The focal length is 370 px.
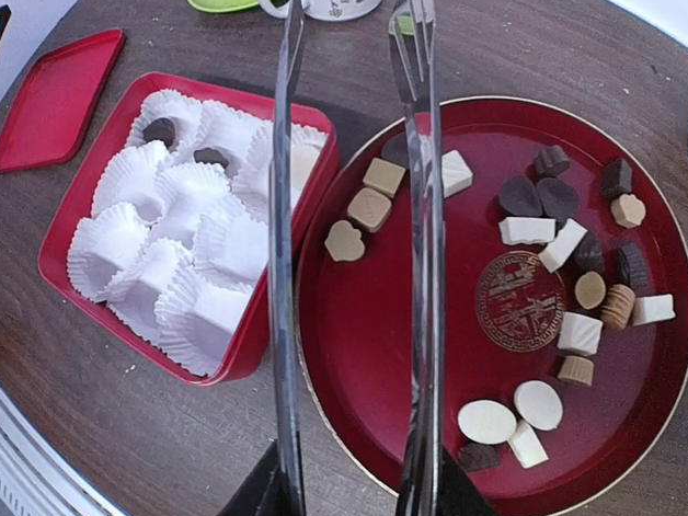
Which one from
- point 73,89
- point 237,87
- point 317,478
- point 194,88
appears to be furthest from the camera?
point 73,89

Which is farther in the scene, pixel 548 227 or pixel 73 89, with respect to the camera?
pixel 73 89

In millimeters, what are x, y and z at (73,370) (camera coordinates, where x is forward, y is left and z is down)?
(256, 237, 99)

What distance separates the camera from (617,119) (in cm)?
26.2

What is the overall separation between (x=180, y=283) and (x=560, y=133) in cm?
30.4

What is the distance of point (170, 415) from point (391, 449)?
163 millimetres

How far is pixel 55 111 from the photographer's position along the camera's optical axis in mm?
330

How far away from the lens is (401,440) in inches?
8.72

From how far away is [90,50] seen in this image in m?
0.350

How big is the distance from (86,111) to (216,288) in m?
0.261

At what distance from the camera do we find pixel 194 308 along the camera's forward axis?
252mm

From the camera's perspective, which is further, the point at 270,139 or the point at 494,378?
the point at 270,139

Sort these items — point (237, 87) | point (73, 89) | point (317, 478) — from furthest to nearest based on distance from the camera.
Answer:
point (73, 89), point (237, 87), point (317, 478)

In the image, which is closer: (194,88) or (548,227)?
(548,227)

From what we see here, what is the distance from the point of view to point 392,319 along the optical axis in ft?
0.790

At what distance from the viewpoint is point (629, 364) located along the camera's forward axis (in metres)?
0.215

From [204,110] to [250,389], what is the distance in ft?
0.688

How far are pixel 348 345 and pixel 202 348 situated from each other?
4.07 inches

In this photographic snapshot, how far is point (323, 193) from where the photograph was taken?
23.6cm

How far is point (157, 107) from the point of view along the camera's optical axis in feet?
0.897

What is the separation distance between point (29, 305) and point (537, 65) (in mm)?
543

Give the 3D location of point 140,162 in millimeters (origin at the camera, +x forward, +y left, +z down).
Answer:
(265, 165, -77)

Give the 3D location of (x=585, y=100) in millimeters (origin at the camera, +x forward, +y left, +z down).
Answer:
(269, -221, -144)
